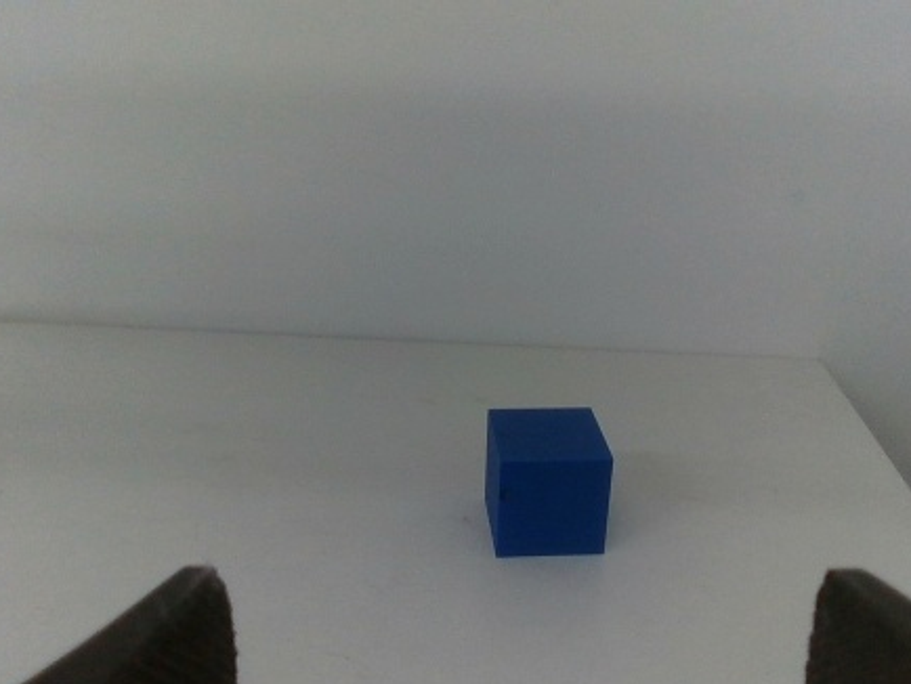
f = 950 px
left or right to line up w/ the blue cube?
right
tcp to the blue cube along the approach axis, how far
around 27.3cm
